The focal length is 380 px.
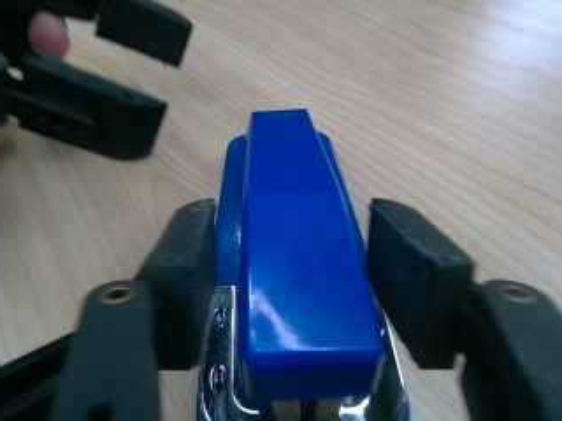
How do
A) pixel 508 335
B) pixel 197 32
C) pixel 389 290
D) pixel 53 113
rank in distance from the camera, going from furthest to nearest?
pixel 197 32
pixel 53 113
pixel 389 290
pixel 508 335

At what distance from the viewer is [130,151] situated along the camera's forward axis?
0.445 feet

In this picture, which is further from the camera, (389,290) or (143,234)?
(143,234)

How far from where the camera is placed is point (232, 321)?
11.1 cm

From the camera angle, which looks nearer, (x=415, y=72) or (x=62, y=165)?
(x=62, y=165)

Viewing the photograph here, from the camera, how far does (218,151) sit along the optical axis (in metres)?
0.19

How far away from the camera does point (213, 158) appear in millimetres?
185

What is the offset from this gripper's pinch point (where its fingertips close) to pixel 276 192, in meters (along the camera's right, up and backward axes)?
(-0.004, 0.010, 0.031)

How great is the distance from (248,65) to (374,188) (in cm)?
13.0

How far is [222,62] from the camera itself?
0.25 meters

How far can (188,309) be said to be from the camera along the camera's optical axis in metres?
0.07

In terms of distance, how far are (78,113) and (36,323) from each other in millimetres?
75

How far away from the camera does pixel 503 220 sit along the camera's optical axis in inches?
6.17

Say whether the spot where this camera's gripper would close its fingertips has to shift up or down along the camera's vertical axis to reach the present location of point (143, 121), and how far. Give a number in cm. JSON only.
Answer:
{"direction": "up", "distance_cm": 3.7}

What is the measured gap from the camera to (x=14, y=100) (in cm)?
11.4

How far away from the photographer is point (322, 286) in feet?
0.21

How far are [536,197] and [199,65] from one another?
0.665 feet

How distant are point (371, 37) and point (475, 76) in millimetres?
76

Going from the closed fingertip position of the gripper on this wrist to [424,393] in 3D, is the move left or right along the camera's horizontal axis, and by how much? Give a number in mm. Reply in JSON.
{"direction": "right", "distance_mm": 38}

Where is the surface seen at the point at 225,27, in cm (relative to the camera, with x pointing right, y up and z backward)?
(-4.2, 14.0, -28.8)

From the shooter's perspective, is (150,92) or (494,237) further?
(150,92)

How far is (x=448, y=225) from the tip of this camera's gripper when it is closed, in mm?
76

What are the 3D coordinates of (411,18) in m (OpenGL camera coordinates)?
(0.098, 0.144, -0.290)

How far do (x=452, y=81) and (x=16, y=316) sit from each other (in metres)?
0.24

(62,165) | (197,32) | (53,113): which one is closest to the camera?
(53,113)

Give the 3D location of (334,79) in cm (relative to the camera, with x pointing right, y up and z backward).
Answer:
(3.2, 7.9, -23.2)

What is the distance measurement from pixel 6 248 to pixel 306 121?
13.2 centimetres
